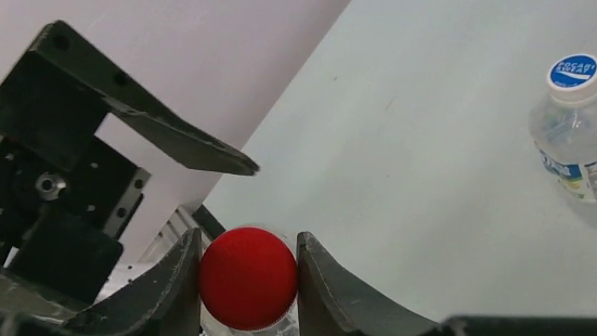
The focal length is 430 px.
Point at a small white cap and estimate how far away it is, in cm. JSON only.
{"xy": [571, 78], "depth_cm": 26.8}
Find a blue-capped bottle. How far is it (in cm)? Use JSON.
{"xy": [565, 119], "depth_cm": 28.8}
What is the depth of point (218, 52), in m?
0.78
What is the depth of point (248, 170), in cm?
20.7
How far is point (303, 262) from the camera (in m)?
0.12
